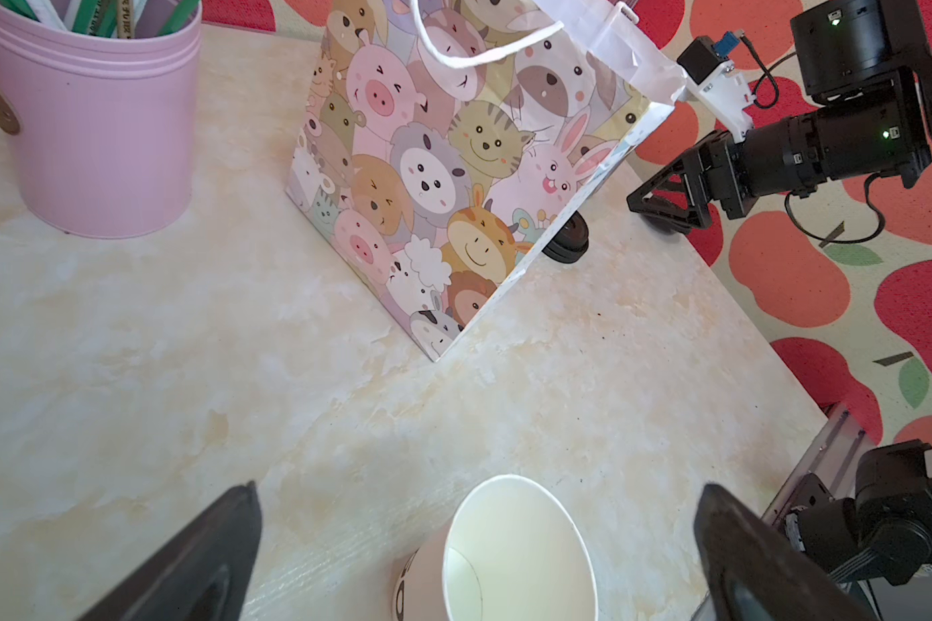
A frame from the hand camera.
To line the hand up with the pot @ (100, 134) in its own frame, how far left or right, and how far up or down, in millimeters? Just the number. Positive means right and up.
[-221, 23]
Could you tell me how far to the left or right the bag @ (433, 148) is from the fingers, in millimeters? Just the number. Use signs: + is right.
-25
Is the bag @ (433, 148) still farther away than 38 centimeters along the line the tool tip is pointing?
No.
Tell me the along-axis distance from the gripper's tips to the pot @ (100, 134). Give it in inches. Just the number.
8.3
